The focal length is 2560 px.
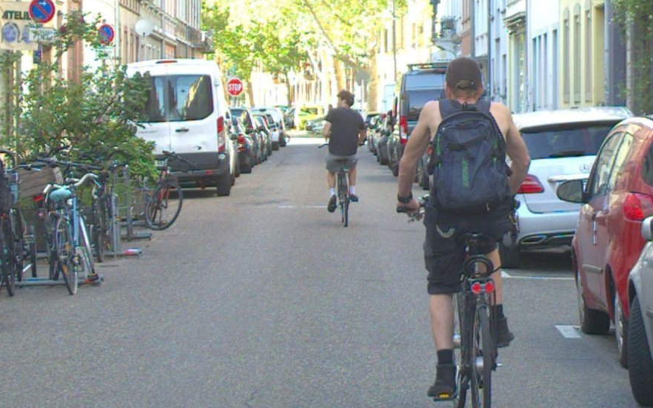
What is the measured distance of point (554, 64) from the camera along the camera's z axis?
228 ft

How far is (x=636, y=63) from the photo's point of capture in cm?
5017

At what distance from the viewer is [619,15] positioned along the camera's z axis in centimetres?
5342

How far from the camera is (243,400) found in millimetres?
13561

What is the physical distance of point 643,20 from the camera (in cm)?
4422
